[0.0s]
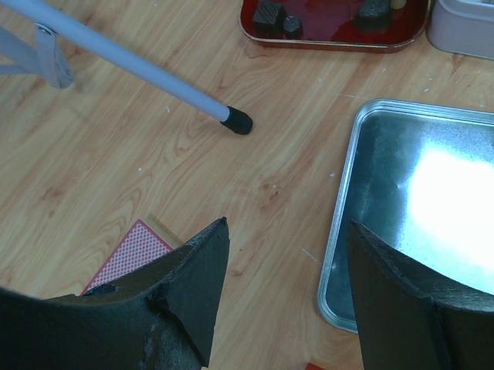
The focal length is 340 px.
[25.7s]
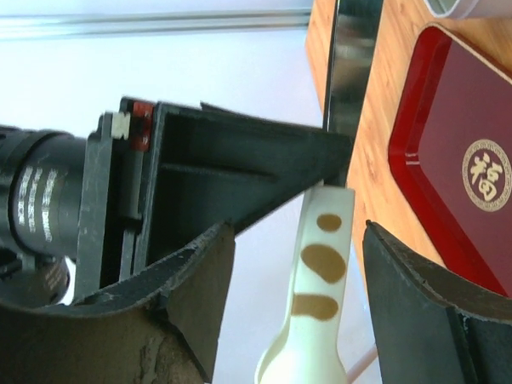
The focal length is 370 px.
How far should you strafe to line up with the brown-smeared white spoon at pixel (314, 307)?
0.3 inches right
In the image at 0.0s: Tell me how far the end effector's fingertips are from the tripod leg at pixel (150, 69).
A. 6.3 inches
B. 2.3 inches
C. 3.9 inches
A.
